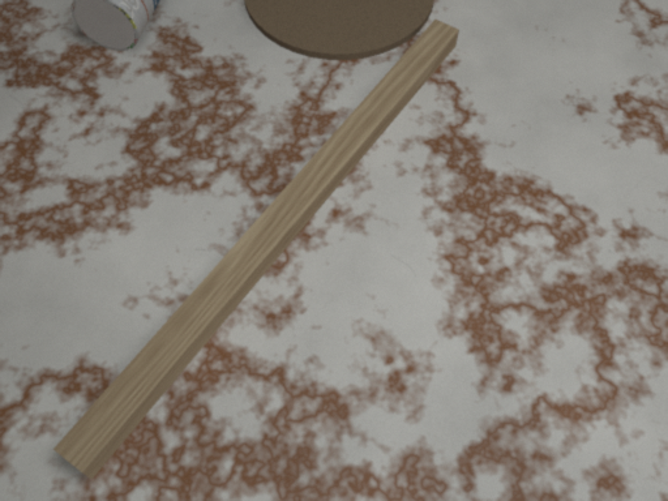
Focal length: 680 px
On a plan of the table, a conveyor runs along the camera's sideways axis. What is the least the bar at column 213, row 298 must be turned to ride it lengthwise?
56°
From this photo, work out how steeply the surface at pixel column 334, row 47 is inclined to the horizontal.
2°
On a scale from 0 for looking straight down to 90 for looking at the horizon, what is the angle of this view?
31°
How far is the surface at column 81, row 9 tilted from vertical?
0°
